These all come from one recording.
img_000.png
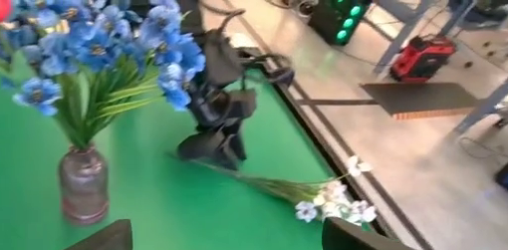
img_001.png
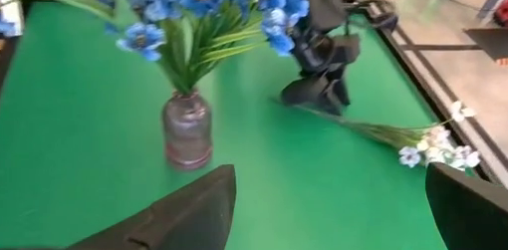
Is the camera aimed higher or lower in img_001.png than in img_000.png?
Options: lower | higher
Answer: lower
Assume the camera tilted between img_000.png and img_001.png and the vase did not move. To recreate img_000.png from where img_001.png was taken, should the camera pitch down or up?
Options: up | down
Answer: up
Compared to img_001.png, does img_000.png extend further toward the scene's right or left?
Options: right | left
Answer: right
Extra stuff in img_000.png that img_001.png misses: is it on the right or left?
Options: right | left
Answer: right
